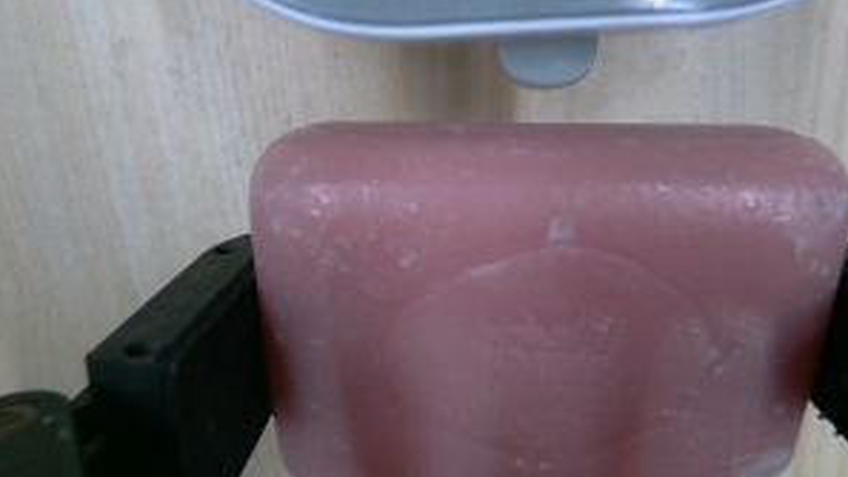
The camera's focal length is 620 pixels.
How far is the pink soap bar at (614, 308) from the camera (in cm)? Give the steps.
True span ≈ 6.9 cm
Opposite edges: (264, 308), (829, 308)
Span in the image = 829 - 264 = 565 px
Depth = focal length · true span / span in the image = 620 · 6.9 / 565 = 7.6 cm
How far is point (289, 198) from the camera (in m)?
0.07
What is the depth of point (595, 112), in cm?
16.8
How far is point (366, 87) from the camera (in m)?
0.16
